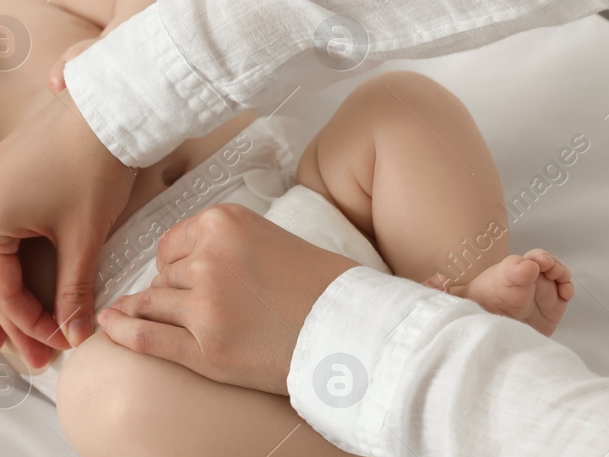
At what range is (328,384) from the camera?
68 centimetres

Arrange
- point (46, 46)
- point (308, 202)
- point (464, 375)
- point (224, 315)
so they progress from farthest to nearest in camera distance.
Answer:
1. point (46, 46)
2. point (308, 202)
3. point (224, 315)
4. point (464, 375)

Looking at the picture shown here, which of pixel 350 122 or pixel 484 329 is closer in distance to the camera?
pixel 484 329

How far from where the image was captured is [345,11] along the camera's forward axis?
0.80m

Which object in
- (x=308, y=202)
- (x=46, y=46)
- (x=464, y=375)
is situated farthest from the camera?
(x=46, y=46)

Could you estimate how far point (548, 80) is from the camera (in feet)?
3.56

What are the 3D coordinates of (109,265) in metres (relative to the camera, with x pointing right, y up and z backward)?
(-0.19, -0.04, -0.95)

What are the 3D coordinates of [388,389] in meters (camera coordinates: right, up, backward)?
(0.05, -0.10, -0.63)

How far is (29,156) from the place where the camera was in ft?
2.74

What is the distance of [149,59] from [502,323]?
1.16ft

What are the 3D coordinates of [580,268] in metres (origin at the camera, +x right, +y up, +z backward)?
(0.26, -0.04, -1.00)

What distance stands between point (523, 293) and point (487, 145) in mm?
306

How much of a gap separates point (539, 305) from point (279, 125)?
39cm

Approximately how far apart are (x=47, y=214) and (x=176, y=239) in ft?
0.42

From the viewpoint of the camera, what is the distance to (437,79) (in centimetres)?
114

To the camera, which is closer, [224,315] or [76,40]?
[224,315]

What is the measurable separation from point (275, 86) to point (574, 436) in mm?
385

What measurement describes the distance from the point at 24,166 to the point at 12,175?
0.04ft

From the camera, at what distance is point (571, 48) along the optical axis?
1.09 meters

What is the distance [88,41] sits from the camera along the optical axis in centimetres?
102

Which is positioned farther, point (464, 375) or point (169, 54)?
point (169, 54)

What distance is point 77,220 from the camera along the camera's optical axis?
869mm

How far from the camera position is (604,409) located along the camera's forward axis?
1.86ft
